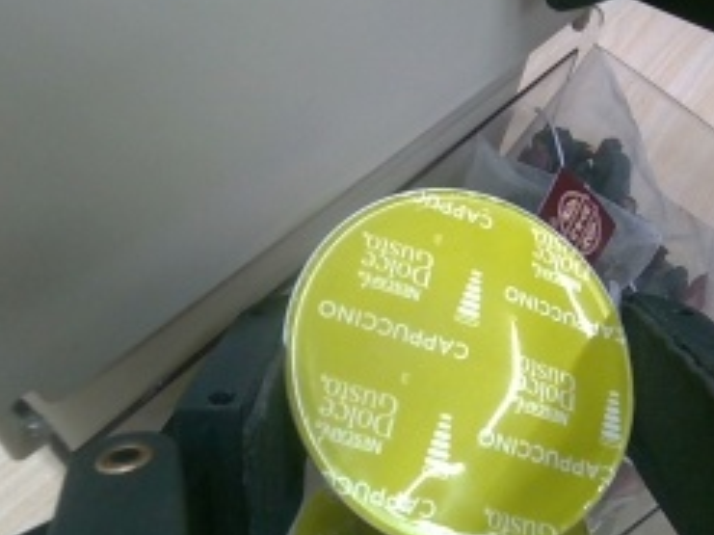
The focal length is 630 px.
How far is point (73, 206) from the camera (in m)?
0.070
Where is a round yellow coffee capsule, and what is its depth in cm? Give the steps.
Location: (458, 368)
Endpoints: (287, 374), (628, 374)
Apparent span = 628 - 287 = 341 px
Actual span: about 4.6 cm
Distance = focal length * actual span / apparent span = 630 * 4.6 / 341 = 8.5 cm
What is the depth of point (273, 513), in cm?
7.6
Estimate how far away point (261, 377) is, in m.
0.075
